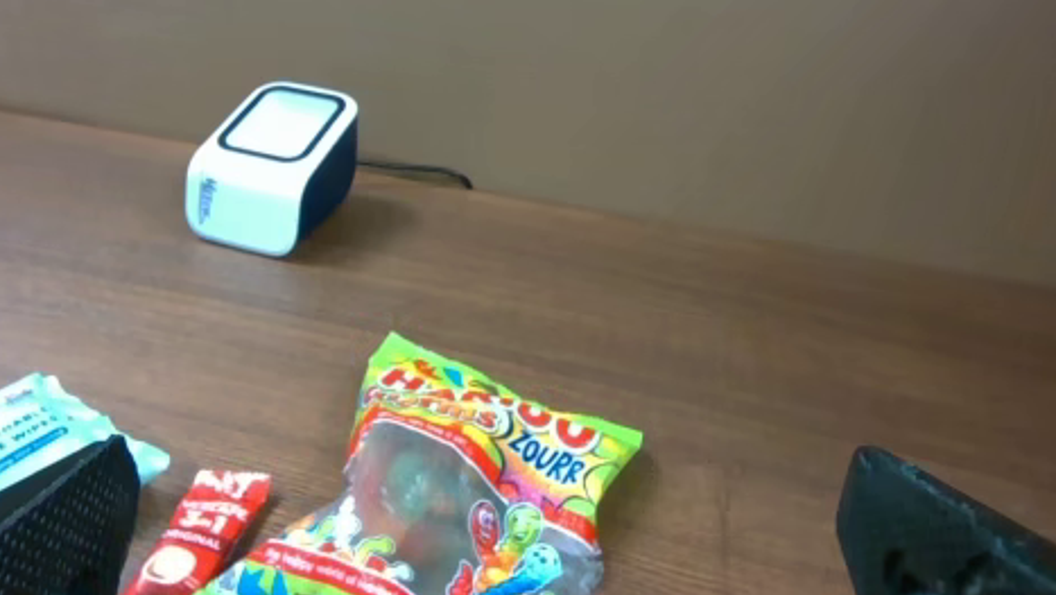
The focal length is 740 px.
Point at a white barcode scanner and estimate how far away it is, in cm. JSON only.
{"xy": [272, 168], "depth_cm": 49.4}
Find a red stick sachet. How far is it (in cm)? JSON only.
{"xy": [227, 496], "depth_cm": 30.6}
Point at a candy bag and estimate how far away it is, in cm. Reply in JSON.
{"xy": [453, 539], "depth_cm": 27.5}
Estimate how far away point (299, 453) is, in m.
0.345
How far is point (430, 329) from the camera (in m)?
0.449
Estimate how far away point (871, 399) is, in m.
0.431
